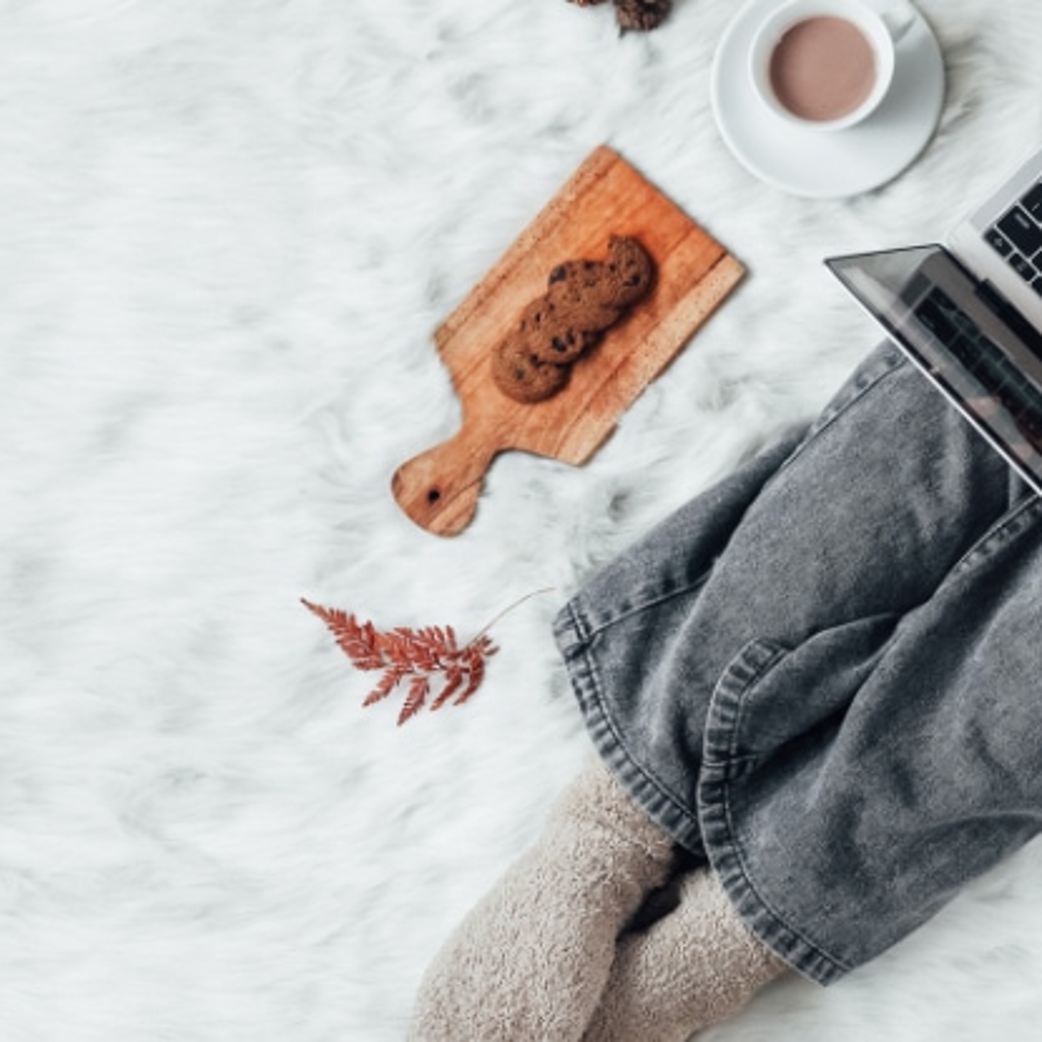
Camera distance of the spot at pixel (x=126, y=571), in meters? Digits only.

1.47

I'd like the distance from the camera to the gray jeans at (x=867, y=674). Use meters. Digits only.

1.36

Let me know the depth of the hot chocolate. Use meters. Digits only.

1.38

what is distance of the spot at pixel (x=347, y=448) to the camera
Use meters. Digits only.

1.45

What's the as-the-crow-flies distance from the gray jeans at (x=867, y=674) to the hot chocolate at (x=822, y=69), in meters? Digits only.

0.37

